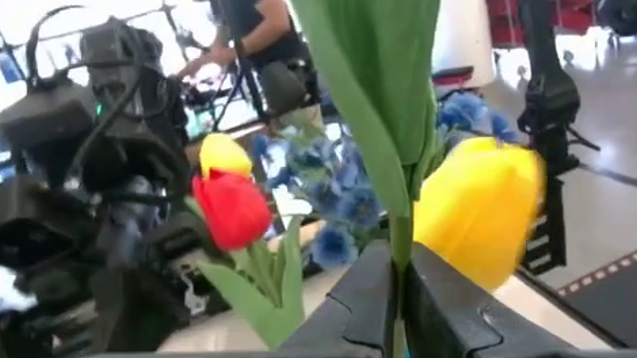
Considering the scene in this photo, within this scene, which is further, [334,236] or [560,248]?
[560,248]

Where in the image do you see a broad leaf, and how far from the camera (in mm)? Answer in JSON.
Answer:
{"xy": [366, 49], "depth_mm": 82}

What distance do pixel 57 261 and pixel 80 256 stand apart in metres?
0.012

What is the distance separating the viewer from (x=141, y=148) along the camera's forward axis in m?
0.354

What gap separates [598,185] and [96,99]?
2459 millimetres

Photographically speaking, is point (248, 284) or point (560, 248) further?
point (560, 248)

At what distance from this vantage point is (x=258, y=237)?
0.765 ft

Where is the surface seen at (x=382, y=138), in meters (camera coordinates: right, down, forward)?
(0.013, -0.008, 0.085)

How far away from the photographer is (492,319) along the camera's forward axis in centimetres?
6.4

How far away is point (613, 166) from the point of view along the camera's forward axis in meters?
2.274

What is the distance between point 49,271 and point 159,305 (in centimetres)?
7.1

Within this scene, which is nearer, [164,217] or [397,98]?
[397,98]

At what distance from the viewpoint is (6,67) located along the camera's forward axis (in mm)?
3511

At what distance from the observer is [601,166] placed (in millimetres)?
2317

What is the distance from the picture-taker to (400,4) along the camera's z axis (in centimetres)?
7.8

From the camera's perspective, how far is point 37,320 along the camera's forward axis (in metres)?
0.274

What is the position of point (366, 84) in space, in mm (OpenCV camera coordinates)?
(9, -18, 85)

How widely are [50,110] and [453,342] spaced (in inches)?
12.54
